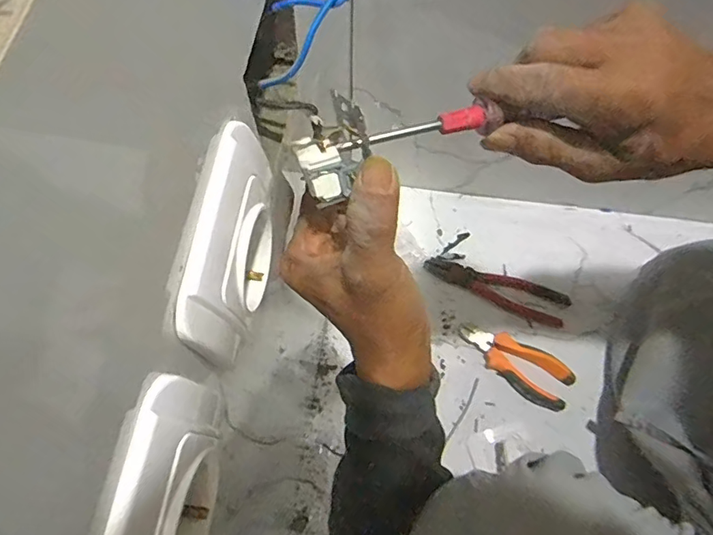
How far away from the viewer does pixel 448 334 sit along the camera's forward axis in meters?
0.68

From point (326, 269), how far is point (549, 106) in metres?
0.14

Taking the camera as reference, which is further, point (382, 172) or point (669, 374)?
point (669, 374)

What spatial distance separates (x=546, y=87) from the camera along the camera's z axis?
0.806 feet

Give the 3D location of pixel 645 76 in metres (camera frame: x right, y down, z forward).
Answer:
(0.134, -0.089, 0.237)

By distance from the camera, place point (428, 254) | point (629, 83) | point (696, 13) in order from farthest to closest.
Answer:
point (428, 254), point (696, 13), point (629, 83)

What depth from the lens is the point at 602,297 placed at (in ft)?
2.28

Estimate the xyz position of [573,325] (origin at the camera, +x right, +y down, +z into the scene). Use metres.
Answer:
(0.291, 0.077, 0.682)

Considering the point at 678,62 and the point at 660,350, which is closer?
the point at 678,62

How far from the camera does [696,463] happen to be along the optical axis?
18.26 inches

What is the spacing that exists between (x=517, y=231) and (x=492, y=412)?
0.26 m

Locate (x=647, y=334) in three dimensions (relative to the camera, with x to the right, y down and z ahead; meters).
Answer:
(0.332, 0.077, 0.582)

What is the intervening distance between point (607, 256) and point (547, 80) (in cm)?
54.8

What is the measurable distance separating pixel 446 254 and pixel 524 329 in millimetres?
145

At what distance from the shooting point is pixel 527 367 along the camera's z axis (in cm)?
65.4

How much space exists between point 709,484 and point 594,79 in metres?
0.39

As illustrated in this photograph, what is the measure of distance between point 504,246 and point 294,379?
13.47 inches

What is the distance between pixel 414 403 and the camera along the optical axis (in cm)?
29.3

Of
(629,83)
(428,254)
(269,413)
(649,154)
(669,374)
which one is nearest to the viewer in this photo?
(629,83)

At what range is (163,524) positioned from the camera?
0.458ft

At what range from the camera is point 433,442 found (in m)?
0.33

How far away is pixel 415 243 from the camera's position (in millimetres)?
716

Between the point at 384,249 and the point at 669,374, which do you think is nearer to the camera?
the point at 384,249
